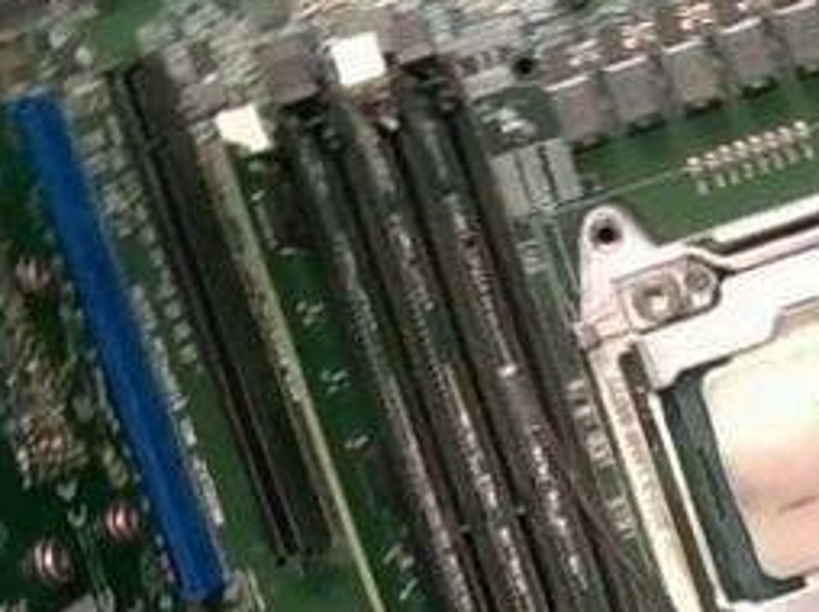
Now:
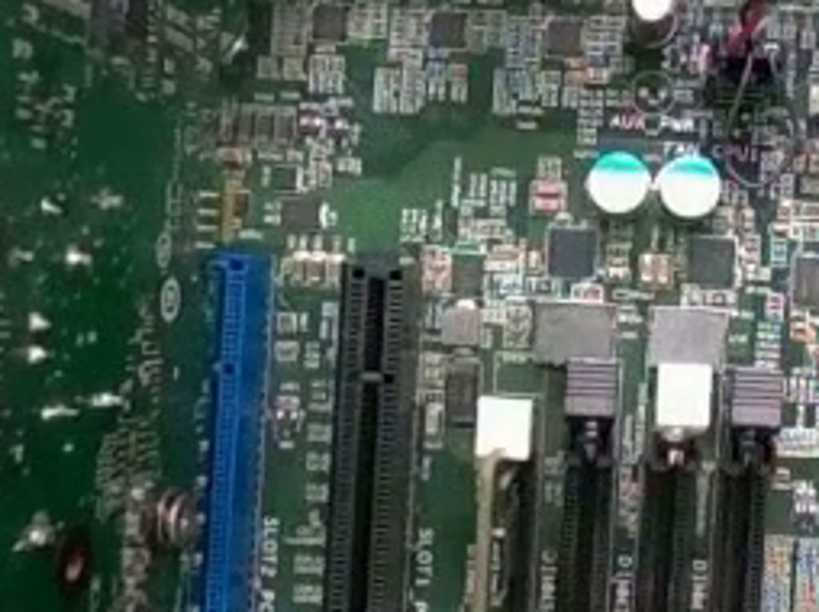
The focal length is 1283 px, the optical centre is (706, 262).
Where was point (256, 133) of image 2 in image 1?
[10, 16]
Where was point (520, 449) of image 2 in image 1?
[260, 142]
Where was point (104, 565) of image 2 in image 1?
out of view
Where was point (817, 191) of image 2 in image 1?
out of view
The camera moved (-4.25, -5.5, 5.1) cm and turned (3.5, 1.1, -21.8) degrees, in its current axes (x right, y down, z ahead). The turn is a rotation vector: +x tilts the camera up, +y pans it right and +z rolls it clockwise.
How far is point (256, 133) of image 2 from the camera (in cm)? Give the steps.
Match in image 1: (10, 16)
Lens distortion: small
Without the rotation = (10, 16) rotated by (-3.5, -1.1, 21.8) degrees = (116, -150)
Disparity in y = -150 - 133 = -283 px
Pixels from centre = -150 - 262 = -412 px
Depth = (focal length * move down - pixels from centre * move ahead) / disparity = (1283 * (-5.5) - (-412) * 5.1) / (-283) = (-7056.5 - (-2101.2)) / (-283) = -4955.3 / (-283) = 17.5 cm
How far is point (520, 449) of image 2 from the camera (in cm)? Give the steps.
Match in image 1: (260, 142)
Lens distortion: small
Without the rotation = (260, 142) rotated by (-3.5, -1.1, 21.8) degrees = (298, 57)
Disparity in y = 57 - 449 = -392 px
Pixels from centre = 57 - 262 = -205 px
Depth = (focal length * move down - pixels from centre * move ahead) / disparity = (1283 * (-5.5) - (-205) * 5.1) / (-392) = (-7056.5 - (-1045.5)) / (-392) = -6011 / (-392) = 15.3 cm
